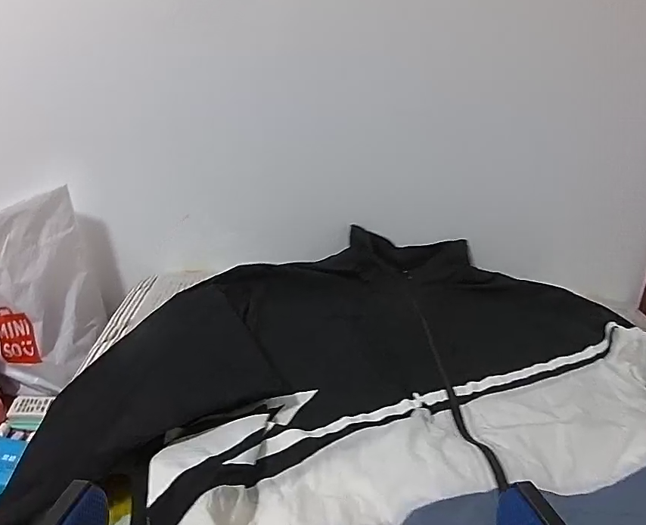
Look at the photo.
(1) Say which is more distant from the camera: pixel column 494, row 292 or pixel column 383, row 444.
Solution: pixel column 494, row 292
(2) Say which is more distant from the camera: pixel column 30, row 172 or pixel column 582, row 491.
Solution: pixel column 30, row 172
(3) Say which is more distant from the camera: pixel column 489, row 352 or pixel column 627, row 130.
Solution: pixel column 627, row 130
